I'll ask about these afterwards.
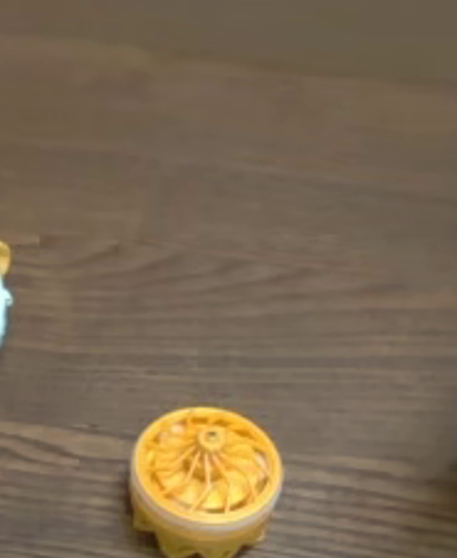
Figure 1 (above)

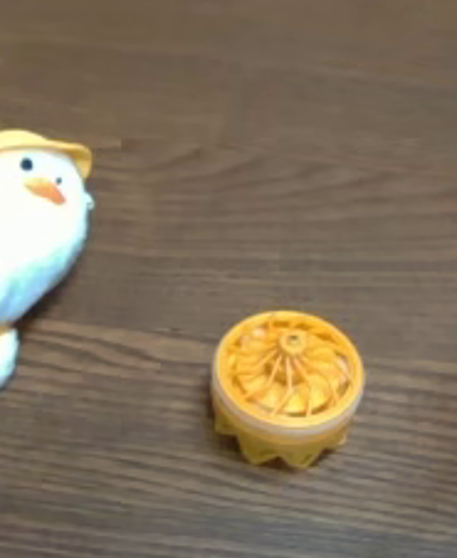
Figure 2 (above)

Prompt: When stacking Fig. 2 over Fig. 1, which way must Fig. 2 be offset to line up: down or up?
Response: Down

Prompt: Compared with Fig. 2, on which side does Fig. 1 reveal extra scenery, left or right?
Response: Right

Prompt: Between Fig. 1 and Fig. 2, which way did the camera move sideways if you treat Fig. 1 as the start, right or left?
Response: Left

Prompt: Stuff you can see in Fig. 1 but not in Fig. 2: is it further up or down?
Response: Up

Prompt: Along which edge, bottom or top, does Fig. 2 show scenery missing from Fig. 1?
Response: Bottom

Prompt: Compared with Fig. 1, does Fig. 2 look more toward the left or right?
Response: Left

